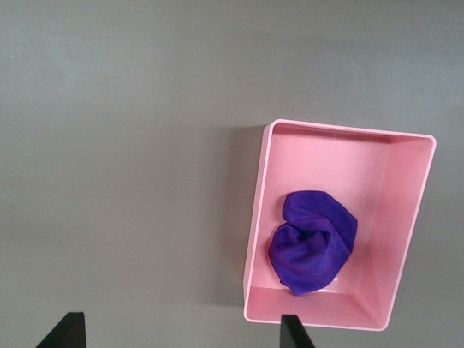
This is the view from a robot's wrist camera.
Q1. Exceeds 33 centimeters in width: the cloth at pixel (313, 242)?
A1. No

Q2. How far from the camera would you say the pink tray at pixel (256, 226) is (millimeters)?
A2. Looks like 497 millimeters.

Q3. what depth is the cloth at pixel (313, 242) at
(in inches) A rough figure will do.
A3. It's roughly 22 inches from the lens.

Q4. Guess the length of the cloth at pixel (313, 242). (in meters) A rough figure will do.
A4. Probably 0.20 meters.

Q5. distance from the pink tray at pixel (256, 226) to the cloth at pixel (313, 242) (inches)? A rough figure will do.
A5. Roughly 5 inches.

